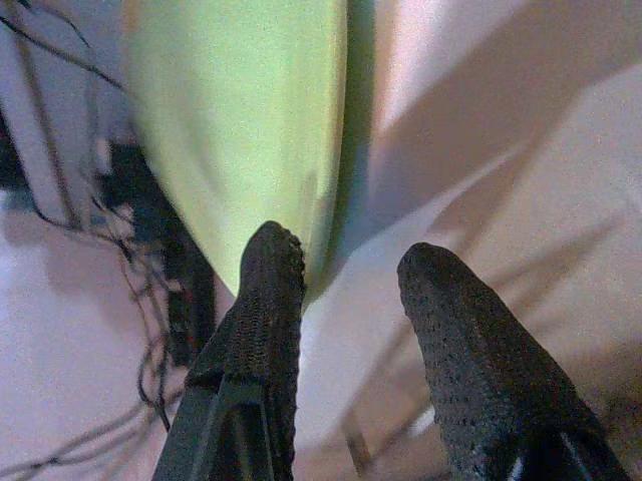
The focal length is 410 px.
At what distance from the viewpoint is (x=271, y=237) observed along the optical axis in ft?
0.308

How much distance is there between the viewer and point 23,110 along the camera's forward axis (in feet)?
1.777

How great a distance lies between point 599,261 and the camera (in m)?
0.140

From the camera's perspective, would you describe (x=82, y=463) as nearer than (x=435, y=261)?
No

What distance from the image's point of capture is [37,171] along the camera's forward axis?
61.3cm

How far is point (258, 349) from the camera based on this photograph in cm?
6.4

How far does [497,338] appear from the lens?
6.8cm

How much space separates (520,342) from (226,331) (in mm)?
49

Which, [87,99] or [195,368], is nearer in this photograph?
[195,368]

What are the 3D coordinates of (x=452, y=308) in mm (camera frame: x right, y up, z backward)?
(24, -12, -75)

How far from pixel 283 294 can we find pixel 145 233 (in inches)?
14.68

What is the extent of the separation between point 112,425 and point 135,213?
294mm

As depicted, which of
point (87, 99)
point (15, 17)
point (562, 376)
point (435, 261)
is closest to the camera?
point (562, 376)

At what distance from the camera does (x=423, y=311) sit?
88 mm

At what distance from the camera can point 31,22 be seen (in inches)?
18.62

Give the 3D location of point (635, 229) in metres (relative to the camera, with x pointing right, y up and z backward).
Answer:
(0.095, 0.005, -0.122)

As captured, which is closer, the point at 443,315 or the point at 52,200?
the point at 443,315

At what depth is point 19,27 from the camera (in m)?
0.473

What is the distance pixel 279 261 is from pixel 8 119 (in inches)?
25.23

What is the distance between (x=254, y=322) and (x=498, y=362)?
0.040 m

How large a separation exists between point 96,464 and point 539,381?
0.571m

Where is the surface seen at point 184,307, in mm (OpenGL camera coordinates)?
(-155, -69, -457)

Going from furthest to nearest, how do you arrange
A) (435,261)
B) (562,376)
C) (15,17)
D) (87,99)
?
1. (87,99)
2. (15,17)
3. (435,261)
4. (562,376)
